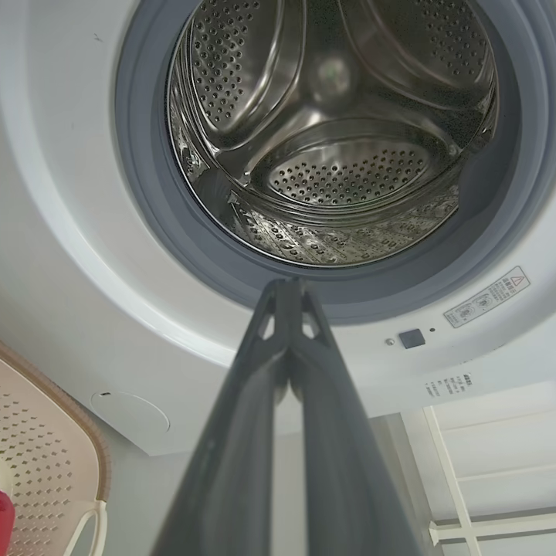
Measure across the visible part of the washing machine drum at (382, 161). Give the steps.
Physical size ≈ 33.4 cm
Opposite edges: (123, 161), (547, 161)
Apparent size = 547 − 123 = 424 px
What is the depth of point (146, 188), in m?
0.335
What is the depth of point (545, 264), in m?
0.330
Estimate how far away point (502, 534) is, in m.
2.023
